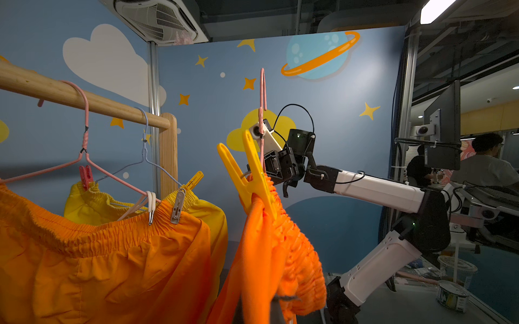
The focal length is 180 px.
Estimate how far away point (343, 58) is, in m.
0.690
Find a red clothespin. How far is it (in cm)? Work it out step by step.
Pixel: (85, 172)
Edge pixels: (84, 167), (88, 187)
Apparent span = √((88 − 84)² + (187 − 167)²) = 20 px
True span ≈ 4.3 cm
Depth = focal length × true span / apparent span = 180 × 4.3 / 20 = 38.7 cm
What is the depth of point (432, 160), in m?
0.583
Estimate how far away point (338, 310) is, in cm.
47.2
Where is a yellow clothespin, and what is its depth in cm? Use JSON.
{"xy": [235, 171], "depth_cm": 15.6}
